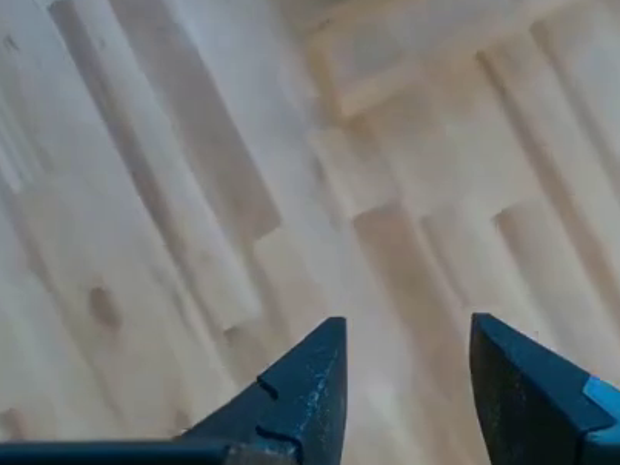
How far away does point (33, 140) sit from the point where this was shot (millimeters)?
Depth: 402 mm.

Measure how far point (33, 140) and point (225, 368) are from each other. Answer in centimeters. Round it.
Estimated: 23 cm.

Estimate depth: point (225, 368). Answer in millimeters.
375 mm or so.

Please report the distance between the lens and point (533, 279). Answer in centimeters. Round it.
I'd say 34 cm.

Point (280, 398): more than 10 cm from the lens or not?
no

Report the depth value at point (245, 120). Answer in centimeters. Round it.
About 38 cm from the camera.

